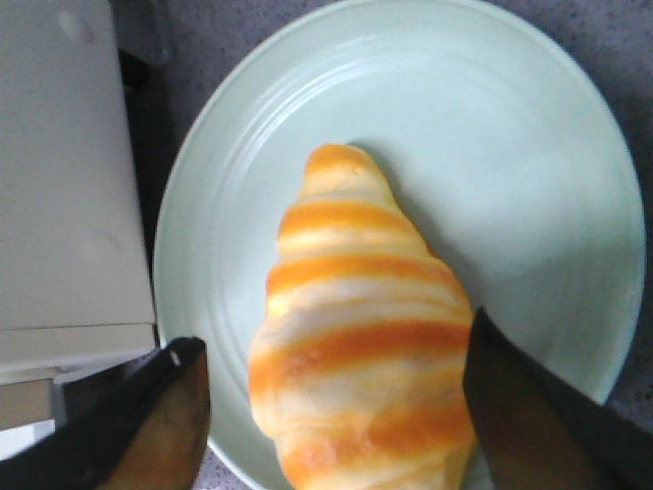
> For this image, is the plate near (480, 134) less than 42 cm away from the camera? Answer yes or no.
yes
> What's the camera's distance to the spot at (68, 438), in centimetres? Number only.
7.5
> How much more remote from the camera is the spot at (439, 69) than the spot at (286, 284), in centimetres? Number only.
3.0
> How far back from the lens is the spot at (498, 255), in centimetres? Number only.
18.0
